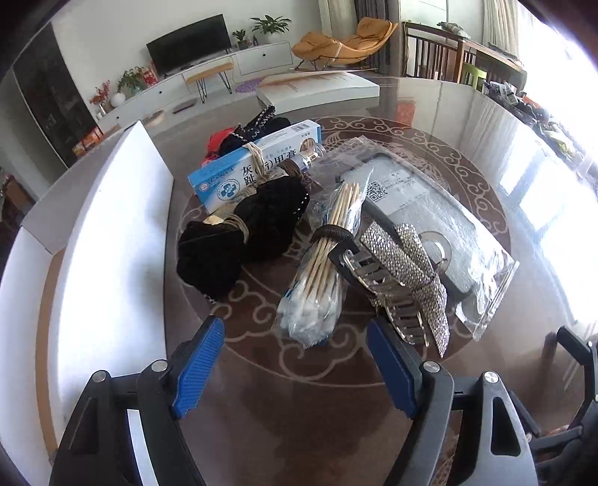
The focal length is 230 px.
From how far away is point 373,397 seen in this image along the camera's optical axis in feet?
0.400

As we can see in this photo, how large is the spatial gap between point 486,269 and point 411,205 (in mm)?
86

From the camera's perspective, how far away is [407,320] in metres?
0.117

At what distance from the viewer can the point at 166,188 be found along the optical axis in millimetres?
238

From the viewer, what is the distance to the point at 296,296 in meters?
0.122

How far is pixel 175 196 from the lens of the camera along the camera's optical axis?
24.5 centimetres

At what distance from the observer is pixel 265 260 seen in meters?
0.183

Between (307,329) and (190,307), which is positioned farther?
(190,307)

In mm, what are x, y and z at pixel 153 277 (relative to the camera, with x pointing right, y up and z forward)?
(-120, -15, 170)

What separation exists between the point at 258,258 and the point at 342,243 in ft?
0.272

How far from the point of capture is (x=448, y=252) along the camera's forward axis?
0.493 ft

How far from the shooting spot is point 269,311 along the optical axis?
0.529 feet

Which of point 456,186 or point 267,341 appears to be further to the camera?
point 456,186

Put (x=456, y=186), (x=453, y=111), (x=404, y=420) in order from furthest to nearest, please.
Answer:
(x=453, y=111)
(x=456, y=186)
(x=404, y=420)

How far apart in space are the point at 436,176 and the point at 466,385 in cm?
22.5

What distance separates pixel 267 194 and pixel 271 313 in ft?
0.283

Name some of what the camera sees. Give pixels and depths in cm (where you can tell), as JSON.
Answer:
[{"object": "blue-white box", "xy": [254, 168], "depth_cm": 20.5}, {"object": "flat white carton", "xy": [318, 88], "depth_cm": 31.0}, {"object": "clear bag", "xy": [430, 224]}, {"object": "white open box", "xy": [112, 243], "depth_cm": 12.4}, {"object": "dark glass table", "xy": [299, 411]}]

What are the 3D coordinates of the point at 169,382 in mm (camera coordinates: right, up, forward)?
(-43, -43, 64)
